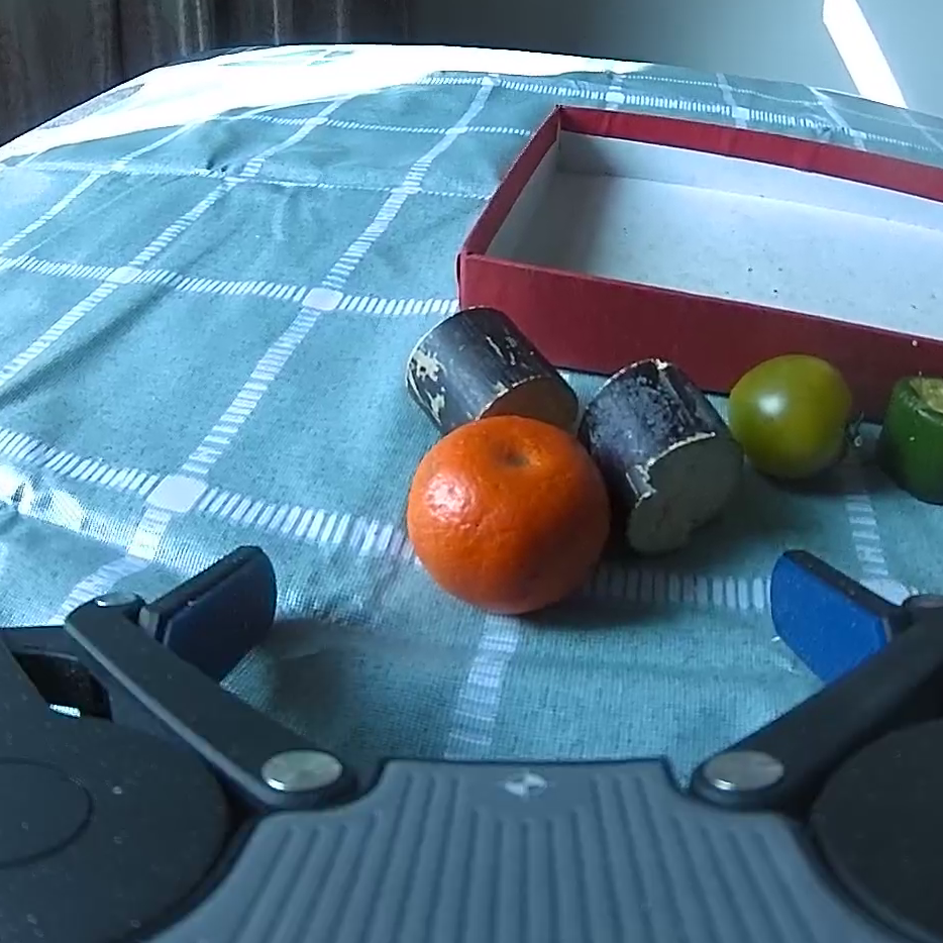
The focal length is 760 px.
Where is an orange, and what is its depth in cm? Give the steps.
Pixel: (508, 515)
Edges: (463, 425), (552, 603)
Span in the image = sqrt((552 - 463)^2 + (603 - 425)^2) = 199 px
Actual span: about 4.2 cm
Depth = focal length * actual span / span in the image = 760 * 4.2 / 199 = 16.0 cm
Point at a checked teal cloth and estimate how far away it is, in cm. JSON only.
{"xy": [127, 350], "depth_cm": 23.0}
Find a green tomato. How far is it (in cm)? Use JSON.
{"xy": [789, 405], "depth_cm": 18.7}
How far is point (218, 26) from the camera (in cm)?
92.0
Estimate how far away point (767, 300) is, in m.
0.275
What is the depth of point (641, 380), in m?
0.180
